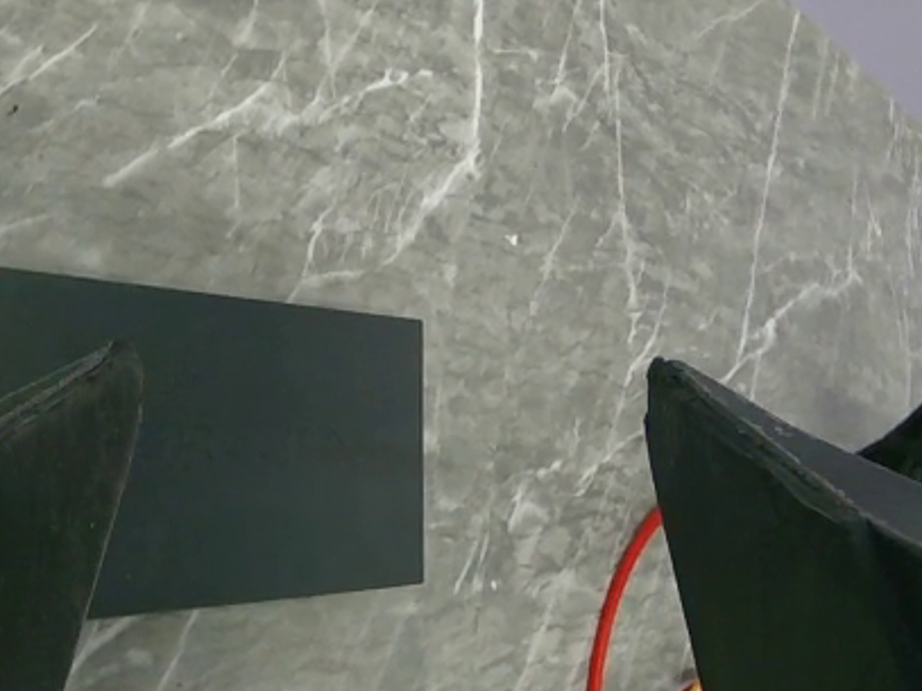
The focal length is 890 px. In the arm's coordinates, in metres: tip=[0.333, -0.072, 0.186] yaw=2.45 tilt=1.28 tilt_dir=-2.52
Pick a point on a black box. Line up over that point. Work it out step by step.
Black box: pixel (275, 488)
Spot straight below the gripper: (47, 446)
Error right in the picture ~ 0.067 m
Error up in the picture ~ -0.011 m
Picture right, in the arm's axes = (cos(yaw), sin(yaw)) = (cos(2.45), sin(2.45)) = (-0.770, 0.638)
Picture up, in the arm's axes = (-sin(yaw), cos(yaw)) = (-0.638, -0.770)
Move = error right * picture right + error up * picture up = 0.067 * (-0.770, 0.638) + (-0.011) * (-0.638, -0.770) = (-0.045, 0.051) m
Goal = tip + move = (0.333, -0.072) + (-0.045, 0.051) = (0.288, -0.021) m
Length of the move = sqrt((-0.045)**2 + 0.051**2) = 0.068 m
Lined up before the move (within 0.02 m)? 0.068 >= 0.02, so no
